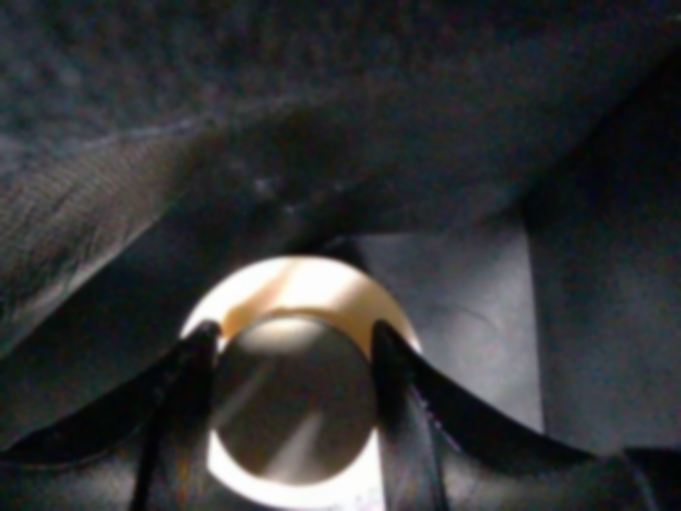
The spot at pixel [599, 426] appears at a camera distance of 222 mm.
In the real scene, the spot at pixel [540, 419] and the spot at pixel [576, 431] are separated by 33 mm, point to point.
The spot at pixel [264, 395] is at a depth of 93 mm.
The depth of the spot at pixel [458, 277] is 275 mm.
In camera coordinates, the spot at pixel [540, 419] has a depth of 274 mm.
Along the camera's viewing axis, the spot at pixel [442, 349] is 275 mm out.
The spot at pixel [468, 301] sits 275 mm from the camera.
